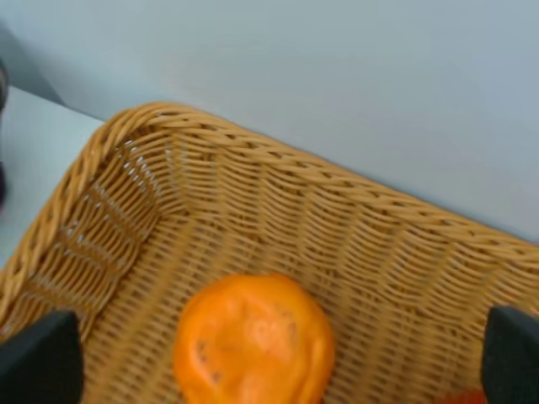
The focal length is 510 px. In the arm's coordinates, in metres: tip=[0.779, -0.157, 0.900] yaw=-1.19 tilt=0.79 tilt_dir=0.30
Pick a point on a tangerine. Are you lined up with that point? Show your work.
Tangerine: at (253, 340)
Going straight down, the gripper lands at: (262, 371)
Gap right in the image ≈ -0.004 m
Gap up in the image ≈ 0.012 m
Image right, in the arm's axes = (cos(yaw), sin(yaw)) = (cos(-1.19), sin(-1.19)) = (0.372, -0.928)
Image up, in the arm's axes = (-sin(yaw), cos(yaw)) = (0.928, 0.372)
Move = gap right × image right + gap up × image up = -0.004 × (0.372, -0.928) + 0.012 × (0.928, 0.372) = (0.010, 0.008) m
New position = tip + move = (0.779, -0.157) + (0.010, 0.008) = (0.789, -0.149) m
Length of the move = √(0.010² + 0.008²) = 0.013 m
Lined up (within 0.02 m)? 0.013 < 0.02, so yes
